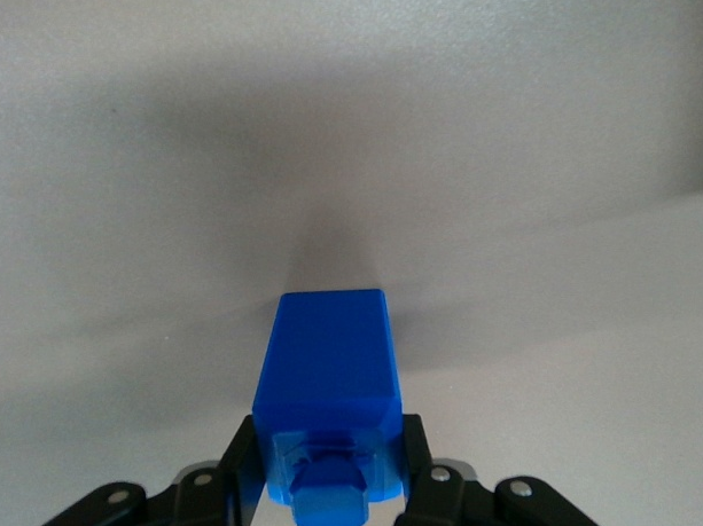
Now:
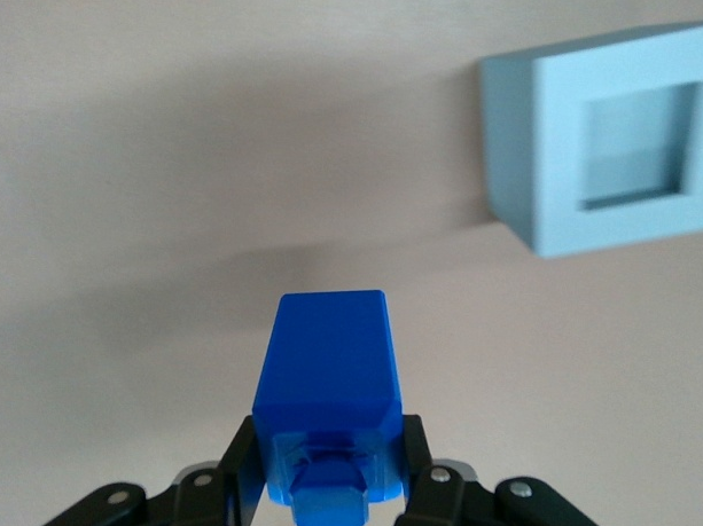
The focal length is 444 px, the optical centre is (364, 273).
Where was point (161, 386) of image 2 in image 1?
[191, 438]
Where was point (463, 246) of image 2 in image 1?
[680, 228]
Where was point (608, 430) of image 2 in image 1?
out of view
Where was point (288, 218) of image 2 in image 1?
[409, 177]
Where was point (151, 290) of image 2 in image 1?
[182, 295]
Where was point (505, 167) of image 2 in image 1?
out of view
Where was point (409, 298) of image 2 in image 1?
[580, 310]
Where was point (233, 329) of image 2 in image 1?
hidden
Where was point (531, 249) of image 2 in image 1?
out of view
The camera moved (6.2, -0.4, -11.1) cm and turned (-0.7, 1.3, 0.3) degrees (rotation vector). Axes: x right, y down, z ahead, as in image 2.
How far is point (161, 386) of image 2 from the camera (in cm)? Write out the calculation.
Match in image 1: (191, 438)
Lens distortion: small
Without the rotation = (191, 438) rotated by (0.7, -1.3, -0.3) degrees = (181, 434)
Disparity in y = 434 - 386 = 48 px
Pixels from centre = 434 - 273 = 161 px
Depth = (focal length * move down - pixels from centre * move ahead) / disparity = (444 * (-0.4) - 161 * (-11.1)) / 48 = (-177.6 - (-1787.1)) / 48 = 1609.5 / 48 = 33.5 cm
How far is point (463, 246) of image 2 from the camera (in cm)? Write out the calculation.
Match in image 1: (680, 228)
Lens distortion: small
Without the rotation = (680, 228) rotated by (0.7, -1.3, -0.3) degrees = (665, 222)
Disparity in x = 665 - 463 = 202 px
Pixels from centre = 665 - 364 = 301 px
Depth = (focal length * move right - pixels from centre * move ahead) / disparity = (444 * 6.2 - 301 * (-11.1)) / 202 = (2752.8 - (-3341.1)) / 202 = 6093.9 / 202 = 30.2 cm
